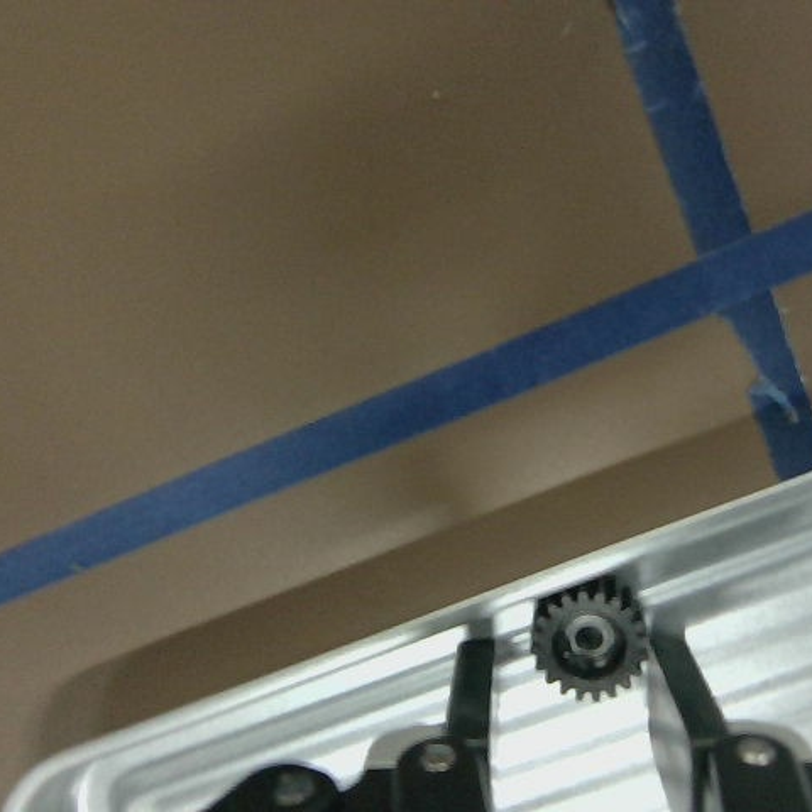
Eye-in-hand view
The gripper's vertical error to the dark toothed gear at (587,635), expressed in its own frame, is 1.6 cm up.
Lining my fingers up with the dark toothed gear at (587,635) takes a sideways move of 0.3 cm to the right.
